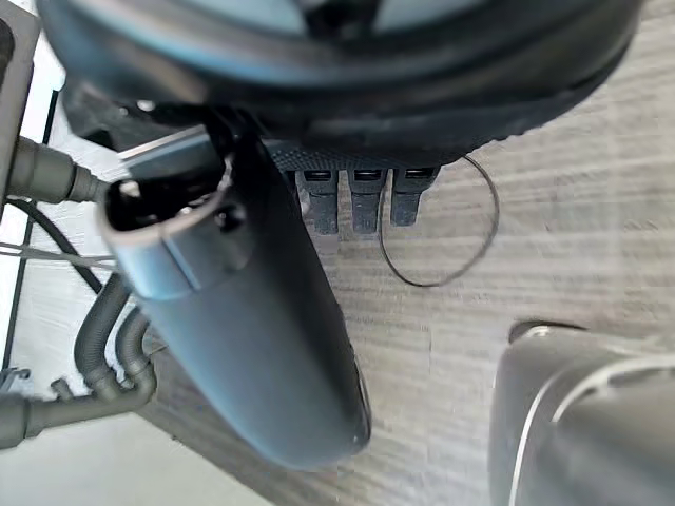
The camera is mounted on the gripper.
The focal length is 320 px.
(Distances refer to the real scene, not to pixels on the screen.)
- Judging from the image, how far is the spot at 432,151 from the spot at 360,250?
- 617 mm
- Please tell me the depth of the spot at 432,151 as seen from the camera.
- 79 mm
- How far away does the spot at 292,409 sit from the point where this was shot?
- 60 mm
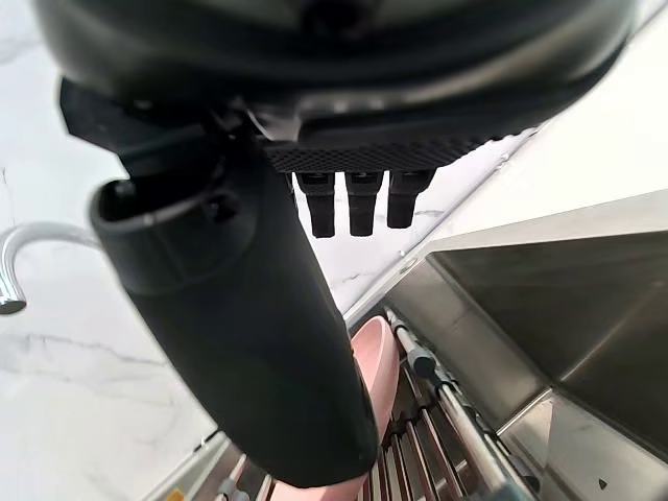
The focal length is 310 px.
- Judging from the image, how far is the spot at 229,415 from the spot at 638,320?
- 170 mm
- Please tell me the depth of the spot at 279,425 as seen from the camera.
- 74 mm
- How far away does the spot at 638,238 sit from the point where this was shot?
- 109 mm
